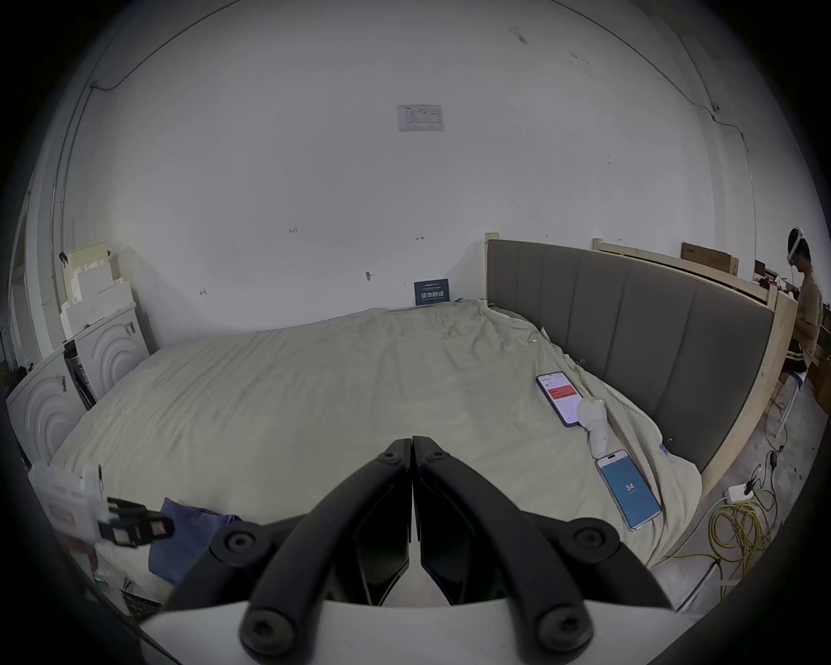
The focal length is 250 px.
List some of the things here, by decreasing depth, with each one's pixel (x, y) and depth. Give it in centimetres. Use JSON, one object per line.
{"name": "dark blue sign", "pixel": [434, 291], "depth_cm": 125.0}
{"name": "smartphone", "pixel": [558, 390], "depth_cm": 49.0}

